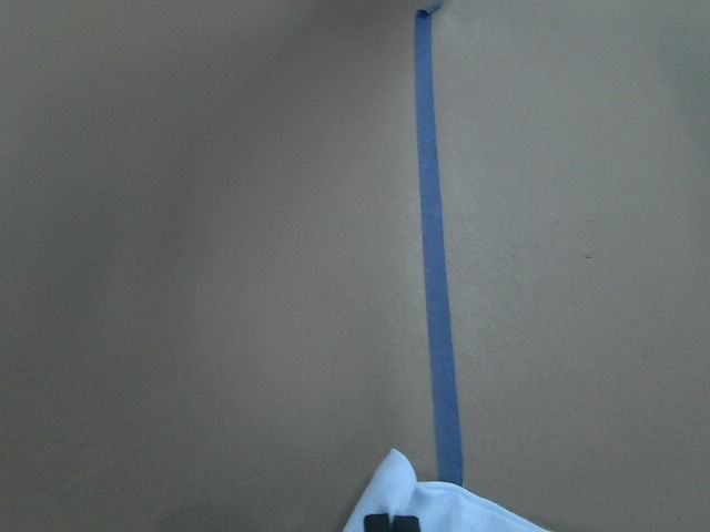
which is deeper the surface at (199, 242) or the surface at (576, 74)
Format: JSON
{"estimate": "surface at (576, 74)"}

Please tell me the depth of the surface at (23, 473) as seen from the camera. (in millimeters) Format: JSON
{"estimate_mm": 177}

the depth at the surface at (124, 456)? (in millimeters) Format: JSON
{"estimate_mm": 184}

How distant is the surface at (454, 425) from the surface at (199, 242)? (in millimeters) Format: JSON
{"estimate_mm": 132}

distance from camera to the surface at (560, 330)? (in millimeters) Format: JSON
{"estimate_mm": 225}

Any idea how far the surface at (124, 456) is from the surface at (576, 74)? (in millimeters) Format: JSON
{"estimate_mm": 304}

